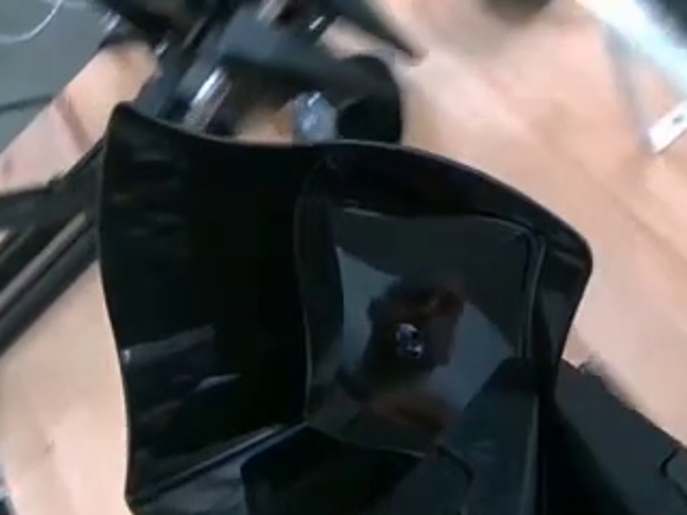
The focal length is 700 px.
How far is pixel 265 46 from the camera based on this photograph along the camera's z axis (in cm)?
33.0

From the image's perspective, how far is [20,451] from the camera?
23.09 inches

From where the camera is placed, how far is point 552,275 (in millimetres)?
115

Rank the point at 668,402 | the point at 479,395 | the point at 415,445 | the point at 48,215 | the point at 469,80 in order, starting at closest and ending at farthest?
the point at 479,395, the point at 415,445, the point at 668,402, the point at 469,80, the point at 48,215

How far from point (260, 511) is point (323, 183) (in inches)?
2.46

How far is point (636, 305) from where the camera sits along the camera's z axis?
0.361 m

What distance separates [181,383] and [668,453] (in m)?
0.102

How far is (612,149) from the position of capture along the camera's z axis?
396 millimetres

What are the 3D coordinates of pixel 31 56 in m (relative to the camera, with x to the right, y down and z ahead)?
(-0.901, -0.592, 2.272)

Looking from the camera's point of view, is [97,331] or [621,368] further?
[97,331]

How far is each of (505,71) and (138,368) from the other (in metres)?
0.369

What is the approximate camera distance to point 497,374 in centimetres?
9.6

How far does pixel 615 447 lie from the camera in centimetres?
7.0

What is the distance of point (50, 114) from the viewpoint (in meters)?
0.705

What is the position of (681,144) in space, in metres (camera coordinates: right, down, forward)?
(0.193, -0.065, 0.374)

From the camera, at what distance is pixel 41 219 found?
0.559 meters

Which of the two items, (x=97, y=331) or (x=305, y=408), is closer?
(x=305, y=408)

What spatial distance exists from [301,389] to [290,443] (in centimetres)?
1.0

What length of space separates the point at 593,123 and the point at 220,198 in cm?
32.8

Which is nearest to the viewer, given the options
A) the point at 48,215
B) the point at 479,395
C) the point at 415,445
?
the point at 479,395

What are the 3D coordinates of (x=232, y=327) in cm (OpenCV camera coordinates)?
(-2.1, 1.4, 14.4)

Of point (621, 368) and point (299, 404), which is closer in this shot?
point (299, 404)

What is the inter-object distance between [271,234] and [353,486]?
5.0 cm
